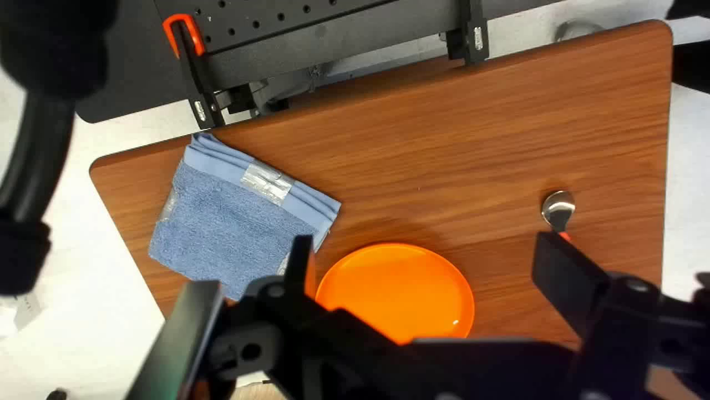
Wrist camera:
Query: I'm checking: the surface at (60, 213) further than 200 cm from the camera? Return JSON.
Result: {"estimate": false}
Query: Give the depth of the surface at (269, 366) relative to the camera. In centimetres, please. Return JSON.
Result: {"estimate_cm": 11.5}
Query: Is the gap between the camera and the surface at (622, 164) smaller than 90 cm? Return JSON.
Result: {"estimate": true}
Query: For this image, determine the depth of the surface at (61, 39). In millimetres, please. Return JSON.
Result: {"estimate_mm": 345}
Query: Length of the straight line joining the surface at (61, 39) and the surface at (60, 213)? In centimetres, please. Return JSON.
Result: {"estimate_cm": 122.0}
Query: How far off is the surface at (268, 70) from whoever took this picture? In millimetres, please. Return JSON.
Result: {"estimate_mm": 410}
